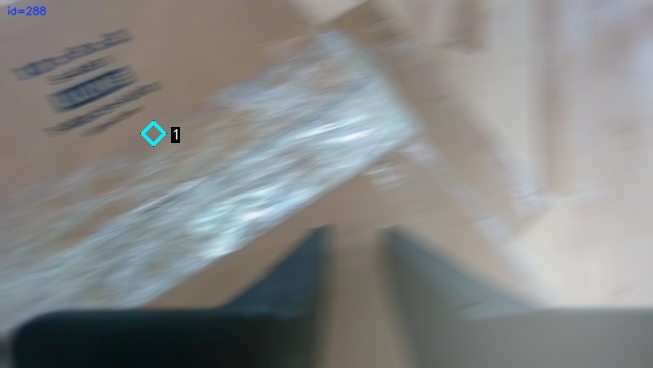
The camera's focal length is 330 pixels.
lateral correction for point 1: left
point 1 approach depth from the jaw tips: 1.7 cm
